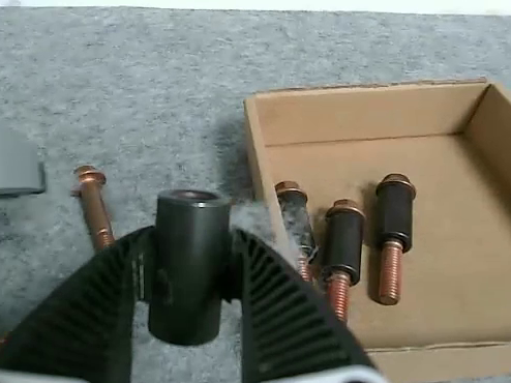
Operator: Measure longest side of the upright black sleeve at <186, 268>. Reply in plain English.
Robot: 3.9 cm, roughly.
Operator: Which one is less deep in the scene, the cardboard box at <358, 114> or the upright black sleeve at <186, 268>? Reply in plain English.
Robot: The upright black sleeve is nearer the lens.
Operator: For a 3 cm opening, is the upright black sleeve at <186, 268> narrow enough? Answer yes or no.
Robot: yes
